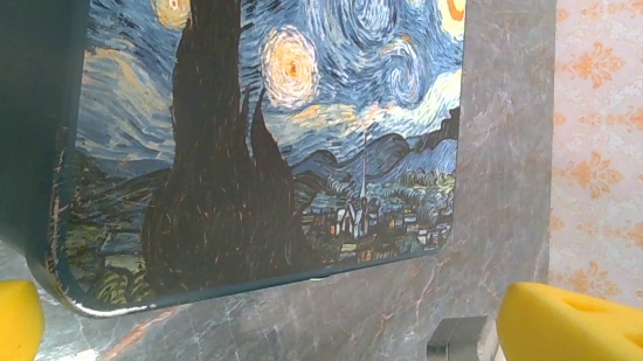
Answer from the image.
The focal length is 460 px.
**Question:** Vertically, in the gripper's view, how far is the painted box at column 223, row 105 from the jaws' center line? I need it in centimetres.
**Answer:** Go 2.9 centimetres up.

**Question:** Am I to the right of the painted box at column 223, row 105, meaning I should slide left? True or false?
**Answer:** true

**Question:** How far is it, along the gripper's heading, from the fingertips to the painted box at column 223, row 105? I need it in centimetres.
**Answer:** Around 3.6 centimetres to go.

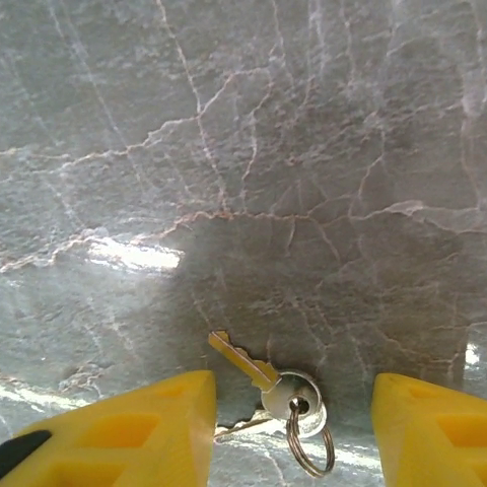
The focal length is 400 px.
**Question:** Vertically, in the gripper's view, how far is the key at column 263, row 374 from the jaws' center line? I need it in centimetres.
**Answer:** Go 0.5 centimetres up.

